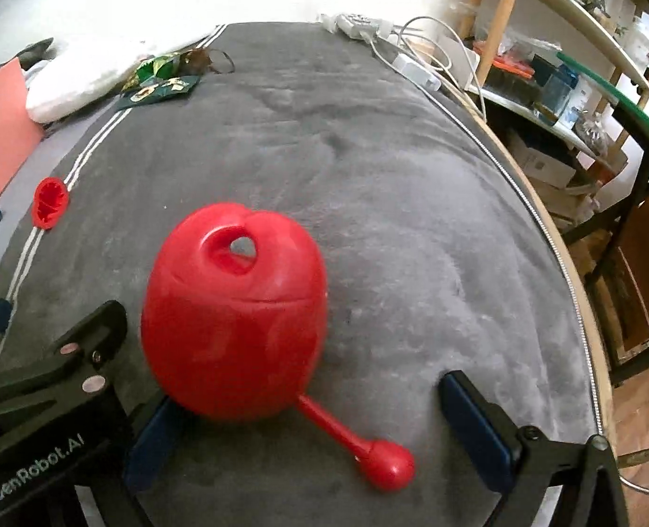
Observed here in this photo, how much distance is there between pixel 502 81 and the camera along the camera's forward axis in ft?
1.265

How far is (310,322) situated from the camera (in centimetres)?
6.7

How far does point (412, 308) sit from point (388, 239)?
0.033m

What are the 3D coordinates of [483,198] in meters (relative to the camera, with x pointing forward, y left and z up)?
(0.158, -0.098, 0.042)

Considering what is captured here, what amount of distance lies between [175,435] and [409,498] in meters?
0.081

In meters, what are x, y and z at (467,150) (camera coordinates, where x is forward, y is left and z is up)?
(0.191, -0.108, 0.087)

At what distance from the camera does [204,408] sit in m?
0.061

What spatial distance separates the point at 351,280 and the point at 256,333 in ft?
0.200

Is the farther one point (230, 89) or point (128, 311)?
point (230, 89)

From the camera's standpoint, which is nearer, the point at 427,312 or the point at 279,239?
the point at 279,239

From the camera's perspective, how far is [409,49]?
390 millimetres

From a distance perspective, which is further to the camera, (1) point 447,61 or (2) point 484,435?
(1) point 447,61

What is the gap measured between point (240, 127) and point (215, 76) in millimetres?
121

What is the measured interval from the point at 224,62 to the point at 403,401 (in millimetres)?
341

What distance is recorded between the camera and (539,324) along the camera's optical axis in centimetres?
11.5

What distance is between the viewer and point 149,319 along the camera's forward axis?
6.3 cm

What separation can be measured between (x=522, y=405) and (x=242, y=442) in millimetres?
111

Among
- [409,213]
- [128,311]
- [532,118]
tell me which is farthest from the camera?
[532,118]

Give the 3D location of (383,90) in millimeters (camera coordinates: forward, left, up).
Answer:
(221, -52, 152)

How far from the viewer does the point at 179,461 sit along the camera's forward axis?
0.070 m

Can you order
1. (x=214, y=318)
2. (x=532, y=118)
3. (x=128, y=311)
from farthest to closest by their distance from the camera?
(x=532, y=118), (x=128, y=311), (x=214, y=318)

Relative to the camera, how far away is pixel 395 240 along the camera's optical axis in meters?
0.128

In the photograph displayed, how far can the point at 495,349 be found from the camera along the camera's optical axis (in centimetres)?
10.4
